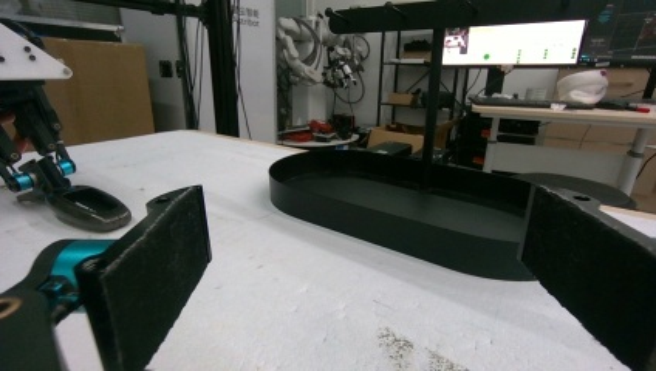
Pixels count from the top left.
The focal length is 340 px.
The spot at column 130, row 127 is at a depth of seventy-eight inches.
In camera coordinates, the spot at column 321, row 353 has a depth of seven inches.
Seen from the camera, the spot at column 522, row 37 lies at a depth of fifty-seven inches.
